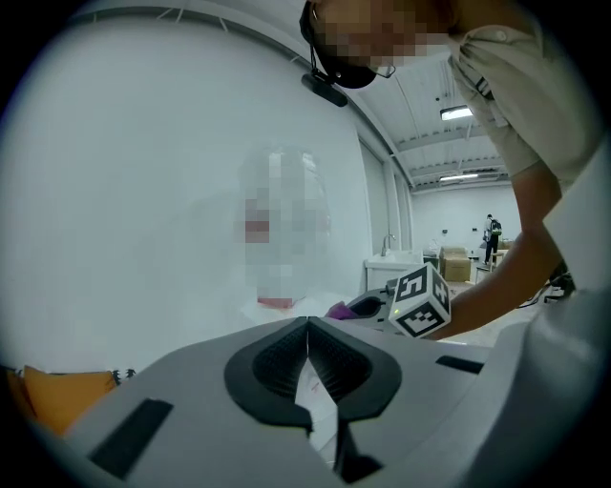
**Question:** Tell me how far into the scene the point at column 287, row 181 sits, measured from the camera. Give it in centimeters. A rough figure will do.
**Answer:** The point at column 287, row 181 sits about 34 centimeters away.

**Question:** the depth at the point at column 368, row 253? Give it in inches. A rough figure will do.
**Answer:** Roughly 50 inches.

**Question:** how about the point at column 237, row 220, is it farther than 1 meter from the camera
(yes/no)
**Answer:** No.

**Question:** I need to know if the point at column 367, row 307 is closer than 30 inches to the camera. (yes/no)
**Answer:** Yes.

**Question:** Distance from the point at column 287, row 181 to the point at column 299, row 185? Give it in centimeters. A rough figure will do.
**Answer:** Approximately 3 centimeters.

